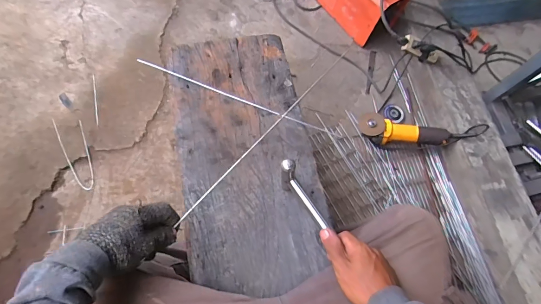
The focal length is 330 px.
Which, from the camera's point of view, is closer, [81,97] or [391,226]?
[391,226]

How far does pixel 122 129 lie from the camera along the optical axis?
1049 mm

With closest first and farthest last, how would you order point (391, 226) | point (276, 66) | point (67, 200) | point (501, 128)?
point (391, 226), point (276, 66), point (67, 200), point (501, 128)

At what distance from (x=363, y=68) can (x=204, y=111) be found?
77.9 cm

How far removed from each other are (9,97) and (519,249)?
63.50 inches

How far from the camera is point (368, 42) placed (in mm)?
1201

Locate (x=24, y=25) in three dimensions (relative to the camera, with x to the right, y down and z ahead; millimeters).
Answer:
(-889, -458, 1180)

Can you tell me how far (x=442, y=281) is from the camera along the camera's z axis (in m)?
0.486

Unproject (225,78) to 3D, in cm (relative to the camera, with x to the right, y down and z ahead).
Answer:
(-9.2, -15.2, 67.2)

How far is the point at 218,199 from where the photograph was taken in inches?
22.55

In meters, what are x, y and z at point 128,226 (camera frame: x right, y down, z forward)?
(-0.180, 0.095, 0.413)

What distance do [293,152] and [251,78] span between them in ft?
0.597

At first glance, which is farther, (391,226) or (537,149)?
(537,149)

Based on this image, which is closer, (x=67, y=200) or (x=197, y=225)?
(x=197, y=225)

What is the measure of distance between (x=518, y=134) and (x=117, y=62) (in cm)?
146.9

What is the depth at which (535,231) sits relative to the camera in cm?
92.1

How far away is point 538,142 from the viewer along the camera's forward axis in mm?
1165

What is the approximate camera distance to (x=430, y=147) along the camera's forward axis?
43.22 inches

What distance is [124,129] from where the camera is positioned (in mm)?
1049

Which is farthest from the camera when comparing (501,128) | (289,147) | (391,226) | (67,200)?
(501,128)

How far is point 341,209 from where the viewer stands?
0.984 m

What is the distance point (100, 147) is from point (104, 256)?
0.748 m

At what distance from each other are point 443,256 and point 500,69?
4.760 feet
